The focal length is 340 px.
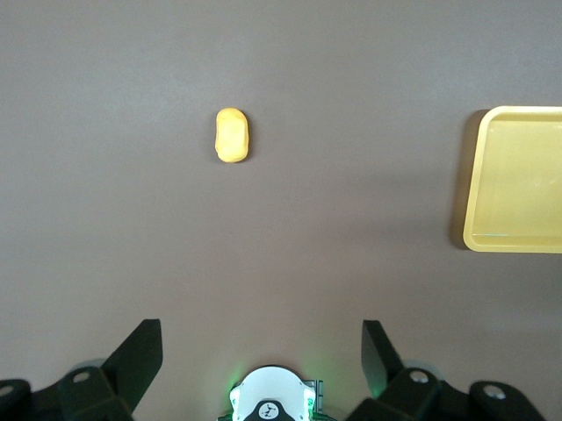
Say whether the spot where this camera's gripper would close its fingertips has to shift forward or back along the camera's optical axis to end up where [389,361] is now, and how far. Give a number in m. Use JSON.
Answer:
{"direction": "back", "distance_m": 0.048}

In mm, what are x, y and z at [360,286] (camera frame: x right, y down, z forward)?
(152, 143, 676)

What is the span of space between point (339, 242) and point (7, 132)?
656mm

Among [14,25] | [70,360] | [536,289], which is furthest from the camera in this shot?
[70,360]

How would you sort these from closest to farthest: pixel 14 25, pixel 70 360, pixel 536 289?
pixel 14 25 < pixel 536 289 < pixel 70 360

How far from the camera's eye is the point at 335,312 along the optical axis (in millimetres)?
691

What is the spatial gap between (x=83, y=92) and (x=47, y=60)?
0.08 metres

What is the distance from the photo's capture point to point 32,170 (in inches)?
25.36

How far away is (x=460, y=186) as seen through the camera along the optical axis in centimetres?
62.4

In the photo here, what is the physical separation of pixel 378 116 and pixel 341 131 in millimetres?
69

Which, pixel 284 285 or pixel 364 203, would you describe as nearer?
pixel 364 203

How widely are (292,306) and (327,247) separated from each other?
14.2 centimetres

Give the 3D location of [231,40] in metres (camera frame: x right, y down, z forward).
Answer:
(-0.090, -0.298, 0.581)

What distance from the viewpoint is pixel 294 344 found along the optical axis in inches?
27.99

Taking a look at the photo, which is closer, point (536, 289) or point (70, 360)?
point (536, 289)

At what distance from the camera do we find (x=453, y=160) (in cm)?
61.4

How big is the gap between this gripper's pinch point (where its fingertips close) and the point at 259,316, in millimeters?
556

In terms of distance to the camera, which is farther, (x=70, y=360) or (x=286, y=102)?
(x=70, y=360)

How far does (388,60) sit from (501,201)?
0.34m

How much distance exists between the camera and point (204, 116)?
0.61 metres

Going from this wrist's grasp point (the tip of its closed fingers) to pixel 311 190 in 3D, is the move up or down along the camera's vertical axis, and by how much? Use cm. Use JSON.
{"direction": "up", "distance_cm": 10.6}

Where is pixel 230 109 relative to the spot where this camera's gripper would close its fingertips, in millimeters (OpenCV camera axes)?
(-81, -242, 418)

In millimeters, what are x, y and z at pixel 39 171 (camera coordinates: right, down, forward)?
(-466, -82, 644)

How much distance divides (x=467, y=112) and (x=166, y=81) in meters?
0.53

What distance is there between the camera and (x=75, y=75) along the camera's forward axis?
601 mm

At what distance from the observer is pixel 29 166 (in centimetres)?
64.3

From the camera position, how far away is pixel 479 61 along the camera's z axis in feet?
1.89
